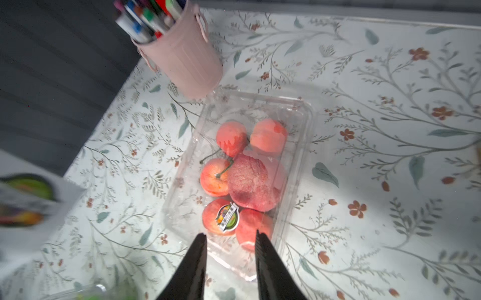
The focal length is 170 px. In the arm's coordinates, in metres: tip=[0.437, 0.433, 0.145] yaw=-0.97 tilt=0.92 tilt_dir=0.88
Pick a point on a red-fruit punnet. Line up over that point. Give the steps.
Red-fruit punnet: pixel (250, 176)
Where the gripper would land: (269, 233)
Gap right in the image ≈ -0.006 m
Gap up in the image ≈ 0.051 m
Image right, in the arm's axes = (cos(yaw), sin(yaw)) = (cos(-0.97), sin(-0.97)) = (0.565, -0.825)
Image up, in the arm's axes = (-sin(yaw), cos(yaw)) = (0.825, 0.565)
Move = gap right · image right + gap up · image up = -0.006 · (0.565, -0.825) + 0.051 · (0.825, 0.565) = (0.039, 0.034) m
Target = tip + move = (0.437, 0.433) + (0.039, 0.034) = (0.476, 0.467) m
Distance to move = √(0.039² + 0.034²) = 0.052 m
Lined up before the move (within 0.02 m)? 0.052 ≥ 0.02, so no
